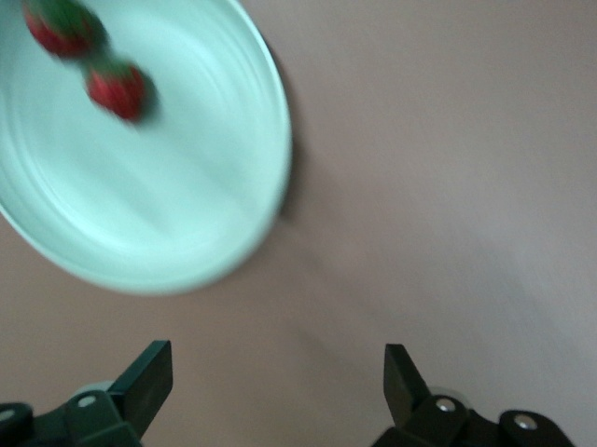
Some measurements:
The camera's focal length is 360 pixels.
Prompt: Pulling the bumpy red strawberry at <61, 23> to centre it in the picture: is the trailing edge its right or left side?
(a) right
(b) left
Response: (b)

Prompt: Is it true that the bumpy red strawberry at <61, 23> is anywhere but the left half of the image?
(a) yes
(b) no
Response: (b)

